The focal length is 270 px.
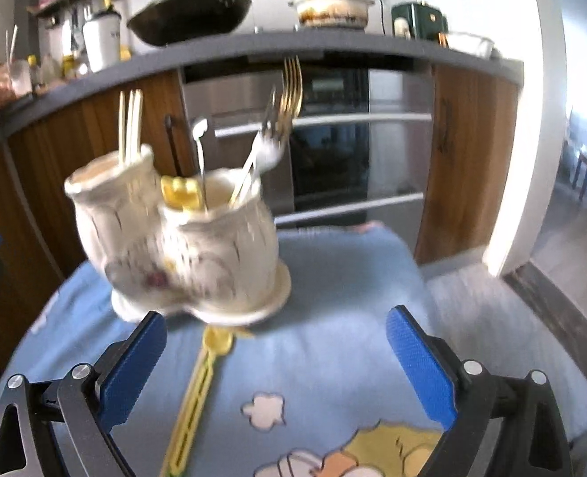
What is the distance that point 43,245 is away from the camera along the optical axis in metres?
0.500

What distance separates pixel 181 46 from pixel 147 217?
0.390m

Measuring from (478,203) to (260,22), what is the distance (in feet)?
3.466

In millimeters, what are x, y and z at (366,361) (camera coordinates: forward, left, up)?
(196, -58, -97)

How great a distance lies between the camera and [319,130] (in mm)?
555

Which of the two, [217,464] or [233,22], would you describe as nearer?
[217,464]

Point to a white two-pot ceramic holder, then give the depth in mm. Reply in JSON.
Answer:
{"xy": [189, 253], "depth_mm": 180}

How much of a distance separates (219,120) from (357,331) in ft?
1.513

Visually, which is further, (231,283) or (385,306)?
(385,306)

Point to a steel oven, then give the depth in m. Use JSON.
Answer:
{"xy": [321, 141], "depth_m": 0.570}

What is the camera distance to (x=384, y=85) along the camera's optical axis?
0.530 m

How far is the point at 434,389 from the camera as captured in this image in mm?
69

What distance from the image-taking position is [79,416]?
4.1 centimetres

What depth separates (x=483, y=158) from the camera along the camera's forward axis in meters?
0.707

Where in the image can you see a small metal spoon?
(201,151)

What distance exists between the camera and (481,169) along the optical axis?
0.726 metres

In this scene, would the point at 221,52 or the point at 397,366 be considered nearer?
the point at 397,366

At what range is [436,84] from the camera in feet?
1.797

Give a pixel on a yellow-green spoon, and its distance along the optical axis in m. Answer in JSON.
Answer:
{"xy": [197, 391], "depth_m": 0.176}

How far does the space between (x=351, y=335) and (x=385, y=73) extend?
1.856 feet

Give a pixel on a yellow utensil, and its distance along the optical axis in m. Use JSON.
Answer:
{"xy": [179, 191], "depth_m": 0.150}

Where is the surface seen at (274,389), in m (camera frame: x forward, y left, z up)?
(0.183, 0.013, -0.113)
